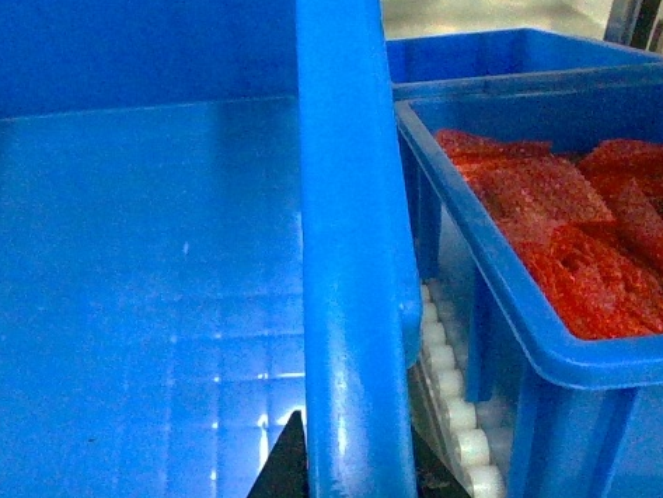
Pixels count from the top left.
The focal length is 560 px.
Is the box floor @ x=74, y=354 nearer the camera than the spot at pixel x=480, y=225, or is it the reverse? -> The box floor @ x=74, y=354
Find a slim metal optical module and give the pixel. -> This photo doesn't show any slim metal optical module.
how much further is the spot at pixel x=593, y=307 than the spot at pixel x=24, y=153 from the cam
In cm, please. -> 11.7 centimeters
